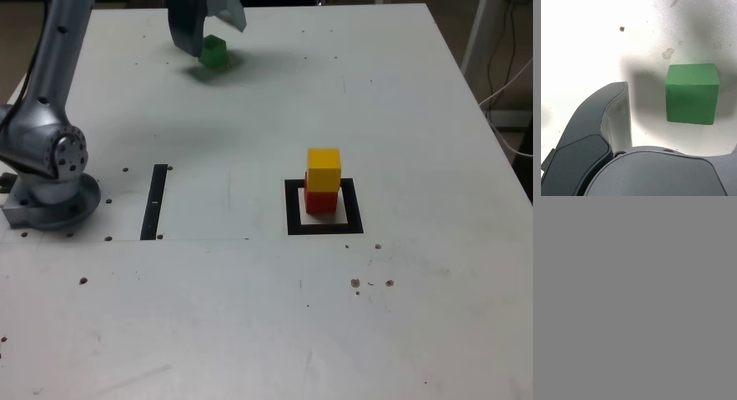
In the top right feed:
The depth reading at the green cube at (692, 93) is 0.13 m.
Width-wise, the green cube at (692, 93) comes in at 0.04 m.
